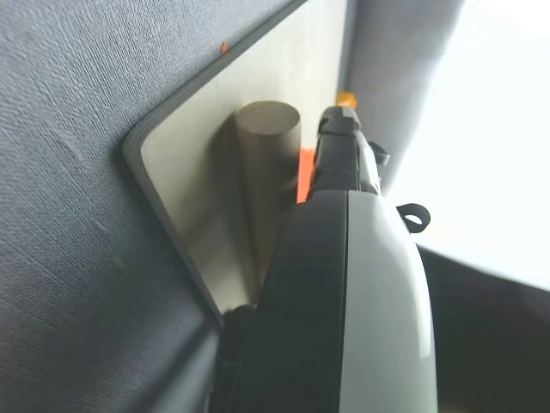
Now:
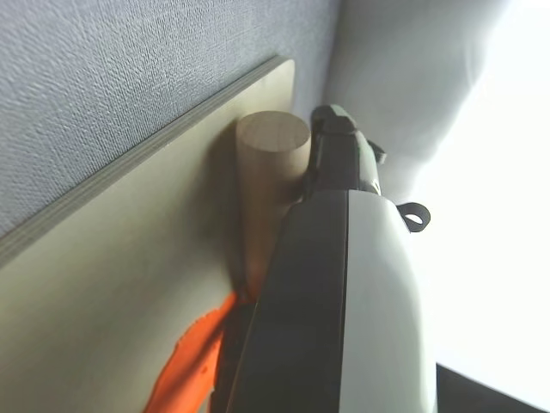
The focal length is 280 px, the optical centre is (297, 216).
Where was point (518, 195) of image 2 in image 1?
[513, 82]
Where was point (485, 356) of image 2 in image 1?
[502, 250]
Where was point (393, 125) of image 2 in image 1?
[409, 33]
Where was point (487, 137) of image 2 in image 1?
[483, 33]
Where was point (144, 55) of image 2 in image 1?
out of view
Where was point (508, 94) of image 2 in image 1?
out of view
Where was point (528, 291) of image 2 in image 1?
[532, 174]
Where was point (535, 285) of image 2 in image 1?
[537, 167]
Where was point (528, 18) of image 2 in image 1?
out of view
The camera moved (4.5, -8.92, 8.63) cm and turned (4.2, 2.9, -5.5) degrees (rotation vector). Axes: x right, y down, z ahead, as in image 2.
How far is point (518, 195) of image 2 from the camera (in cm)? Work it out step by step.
In image 1: (513, 82)
Lens distortion: too large to triangulate
Depth ≈ 25.1 cm
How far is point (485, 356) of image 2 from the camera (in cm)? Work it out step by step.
In image 1: (502, 250)
Lens distortion: too large to triangulate
Depth ≈ 43.3 cm
